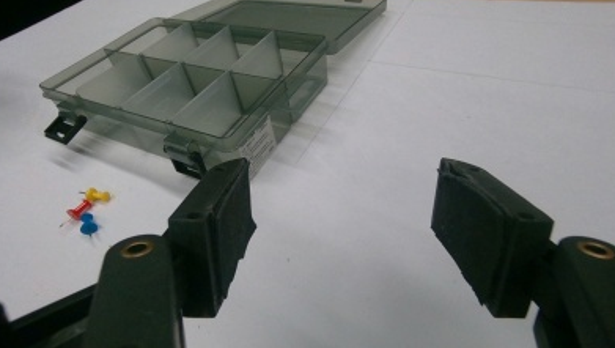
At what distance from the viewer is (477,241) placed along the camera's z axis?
8.1cm

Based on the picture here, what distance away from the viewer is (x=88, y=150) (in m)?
0.277

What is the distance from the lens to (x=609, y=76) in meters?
0.246

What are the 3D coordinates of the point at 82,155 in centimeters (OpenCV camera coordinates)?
(-17.8, -1.5, 27.4)

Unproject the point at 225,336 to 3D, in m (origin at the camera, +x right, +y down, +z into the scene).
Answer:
(-0.039, 0.077, 0.162)

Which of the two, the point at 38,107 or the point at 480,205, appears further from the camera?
the point at 38,107

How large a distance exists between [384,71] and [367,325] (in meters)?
0.213

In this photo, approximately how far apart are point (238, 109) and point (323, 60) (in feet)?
0.250

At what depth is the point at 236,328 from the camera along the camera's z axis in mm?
164

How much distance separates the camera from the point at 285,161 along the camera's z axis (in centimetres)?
23.6

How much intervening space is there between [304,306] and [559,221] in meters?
0.140

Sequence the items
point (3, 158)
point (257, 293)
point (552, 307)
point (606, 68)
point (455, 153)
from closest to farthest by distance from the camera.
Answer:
point (552, 307), point (257, 293), point (455, 153), point (606, 68), point (3, 158)

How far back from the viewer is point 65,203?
239 millimetres

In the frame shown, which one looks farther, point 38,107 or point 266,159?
point 38,107

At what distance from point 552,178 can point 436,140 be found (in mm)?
70

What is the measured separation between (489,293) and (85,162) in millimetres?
287

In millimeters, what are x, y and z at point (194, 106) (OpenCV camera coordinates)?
(-75, -45, 228)

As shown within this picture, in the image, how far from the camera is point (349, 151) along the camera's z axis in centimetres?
23.4

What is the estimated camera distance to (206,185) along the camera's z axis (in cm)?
8.6

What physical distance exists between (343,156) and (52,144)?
24.6 cm

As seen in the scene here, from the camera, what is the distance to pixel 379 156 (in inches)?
8.92

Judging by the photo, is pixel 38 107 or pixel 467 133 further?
pixel 38 107

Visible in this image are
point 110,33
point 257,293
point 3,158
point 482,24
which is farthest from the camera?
point 110,33
